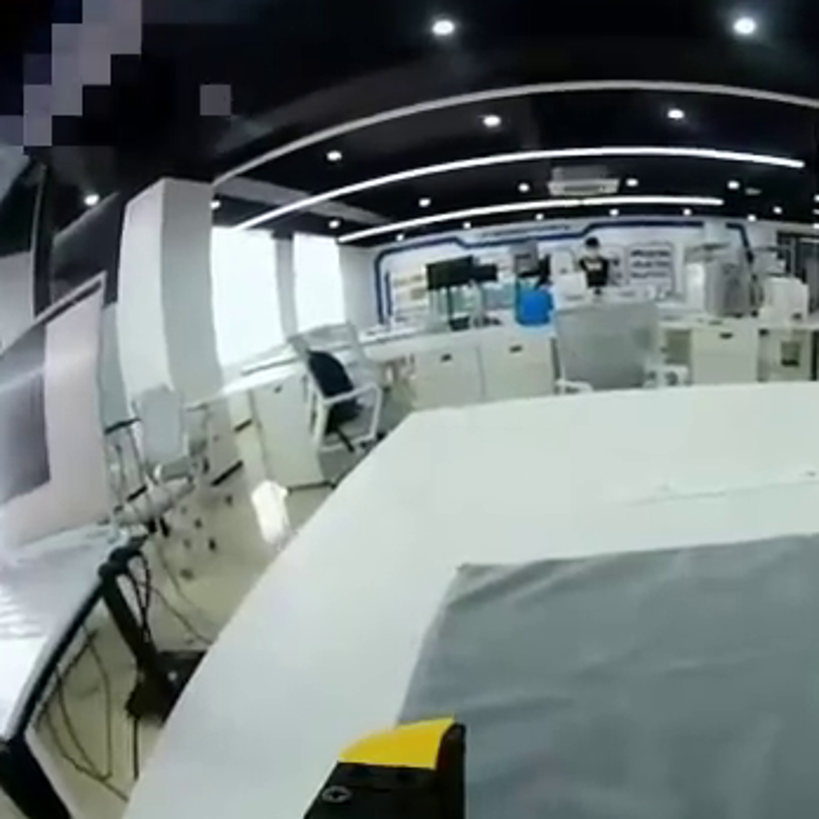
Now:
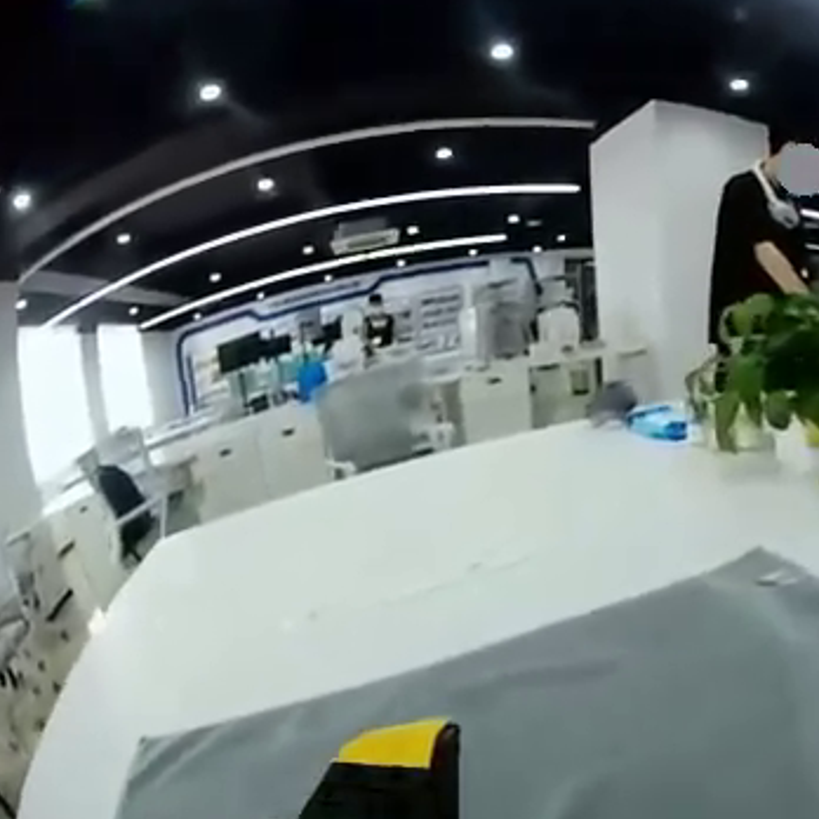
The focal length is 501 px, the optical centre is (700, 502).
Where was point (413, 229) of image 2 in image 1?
[632, 181]
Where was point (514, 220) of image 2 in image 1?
[734, 186]
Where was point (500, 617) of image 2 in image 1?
out of view
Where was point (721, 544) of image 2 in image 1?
out of view
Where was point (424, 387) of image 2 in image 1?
[657, 329]
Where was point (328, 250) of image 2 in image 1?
[544, 190]
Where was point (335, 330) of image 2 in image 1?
[544, 267]
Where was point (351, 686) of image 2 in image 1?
[729, 540]
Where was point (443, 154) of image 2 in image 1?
[671, 114]
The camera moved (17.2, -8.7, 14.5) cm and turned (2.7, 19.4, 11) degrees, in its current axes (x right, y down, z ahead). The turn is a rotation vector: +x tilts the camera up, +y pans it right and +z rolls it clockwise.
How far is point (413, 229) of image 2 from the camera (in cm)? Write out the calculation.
In image 1: (632, 181)
Lens distortion: too large to triangulate
Estimated depth ≈ 481.2 cm
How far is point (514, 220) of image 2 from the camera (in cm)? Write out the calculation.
In image 1: (734, 186)
Lens distortion: too large to triangulate
Estimated depth ≈ 519.5 cm
